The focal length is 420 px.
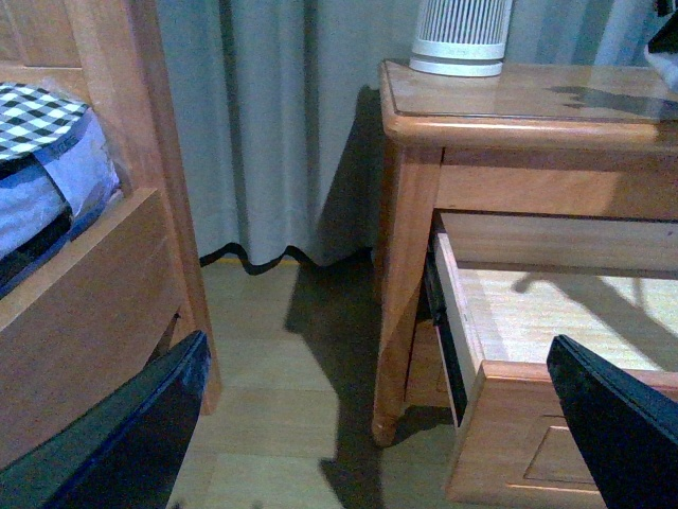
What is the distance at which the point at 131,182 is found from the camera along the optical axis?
0.458 m

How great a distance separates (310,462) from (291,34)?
72.1cm

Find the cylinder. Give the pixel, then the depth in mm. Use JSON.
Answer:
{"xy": [461, 32], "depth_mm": 536}

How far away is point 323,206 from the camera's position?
90.6 centimetres

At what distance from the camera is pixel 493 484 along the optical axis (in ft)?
0.919

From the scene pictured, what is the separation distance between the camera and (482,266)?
457 millimetres

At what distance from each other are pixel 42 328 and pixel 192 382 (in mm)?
263

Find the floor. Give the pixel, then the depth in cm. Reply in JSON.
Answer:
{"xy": [287, 425], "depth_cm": 65.8}

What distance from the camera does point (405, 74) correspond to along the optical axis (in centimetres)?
56.5

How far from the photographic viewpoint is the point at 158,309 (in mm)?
477

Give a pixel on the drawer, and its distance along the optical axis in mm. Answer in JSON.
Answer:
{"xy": [466, 339], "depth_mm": 268}

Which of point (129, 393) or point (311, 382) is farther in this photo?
point (311, 382)

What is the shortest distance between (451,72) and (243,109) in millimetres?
415

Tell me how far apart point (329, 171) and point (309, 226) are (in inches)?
5.79

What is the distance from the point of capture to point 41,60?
1.372ft

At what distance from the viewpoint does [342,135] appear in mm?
829

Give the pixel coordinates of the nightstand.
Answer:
(498,118)

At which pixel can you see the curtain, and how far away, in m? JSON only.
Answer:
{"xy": [266, 127], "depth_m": 0.829}

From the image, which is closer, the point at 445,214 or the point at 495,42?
the point at 445,214

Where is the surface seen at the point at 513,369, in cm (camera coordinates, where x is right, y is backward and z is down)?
(9.8, -23.5, 6.1)

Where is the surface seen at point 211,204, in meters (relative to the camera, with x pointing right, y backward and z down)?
(-0.285, -0.946, -0.126)

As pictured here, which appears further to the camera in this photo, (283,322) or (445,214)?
(283,322)
